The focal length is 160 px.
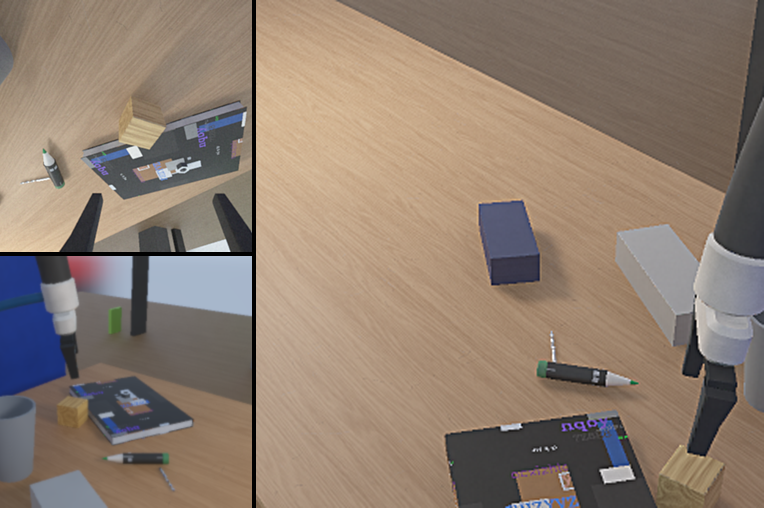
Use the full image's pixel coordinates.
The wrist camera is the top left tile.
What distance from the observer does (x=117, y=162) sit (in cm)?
23.3

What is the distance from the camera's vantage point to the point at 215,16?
0.13 m

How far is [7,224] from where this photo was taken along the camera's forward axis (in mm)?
397

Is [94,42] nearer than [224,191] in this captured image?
Yes

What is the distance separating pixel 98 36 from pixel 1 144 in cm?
18.7

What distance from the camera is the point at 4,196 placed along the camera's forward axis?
12.26 inches

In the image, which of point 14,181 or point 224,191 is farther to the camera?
point 224,191

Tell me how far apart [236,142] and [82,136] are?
210 millimetres

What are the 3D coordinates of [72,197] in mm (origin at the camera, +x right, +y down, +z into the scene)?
(-103, 138, 327)

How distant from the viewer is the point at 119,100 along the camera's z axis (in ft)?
0.59

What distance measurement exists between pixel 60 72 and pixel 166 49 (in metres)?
0.10

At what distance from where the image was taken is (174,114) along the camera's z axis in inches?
7.70

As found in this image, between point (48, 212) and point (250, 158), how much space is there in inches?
16.41

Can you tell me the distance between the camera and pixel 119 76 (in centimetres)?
16.2

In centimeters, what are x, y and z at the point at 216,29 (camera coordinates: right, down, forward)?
(7.9, -8.4, 13.4)

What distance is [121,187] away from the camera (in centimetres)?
28.1

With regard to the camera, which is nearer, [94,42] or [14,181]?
[94,42]
